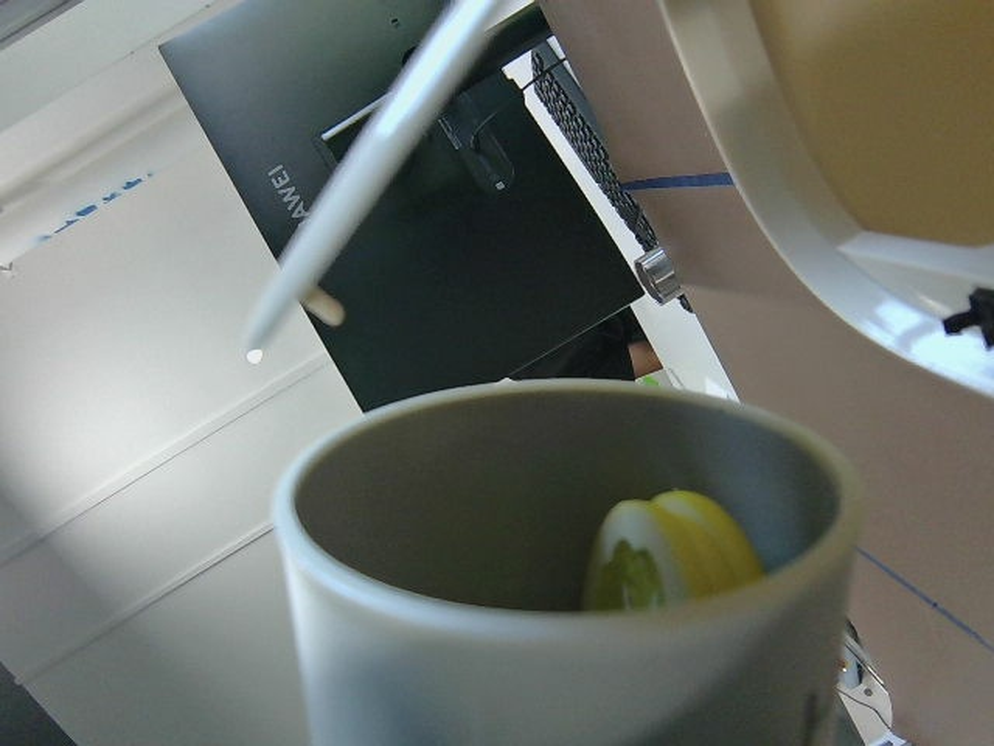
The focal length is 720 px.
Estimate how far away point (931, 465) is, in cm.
47.2
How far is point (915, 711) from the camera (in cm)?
83.4
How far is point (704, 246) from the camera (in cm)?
62.6
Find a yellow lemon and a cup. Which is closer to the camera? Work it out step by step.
Yellow lemon: at (674, 547), depth ≈ 11.5 cm
Cup: at (465, 651), depth ≈ 7.8 cm
Comparison: 7.8 < 11.5
Closer to the camera: cup
